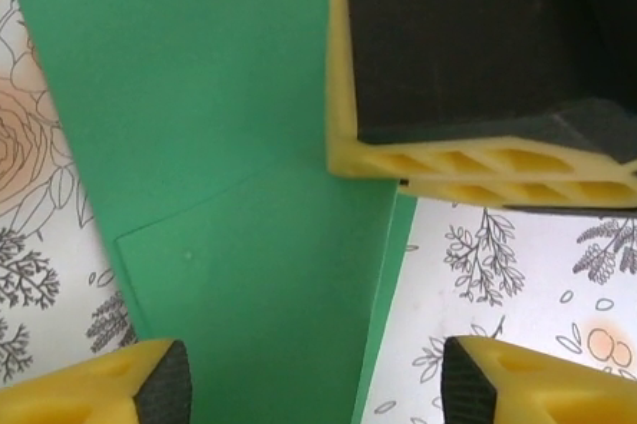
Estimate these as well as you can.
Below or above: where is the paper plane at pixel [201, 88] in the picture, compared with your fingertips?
Above.

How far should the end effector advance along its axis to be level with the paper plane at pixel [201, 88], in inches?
Approx. 3.1 in.

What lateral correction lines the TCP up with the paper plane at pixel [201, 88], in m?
Left 0.031 m.

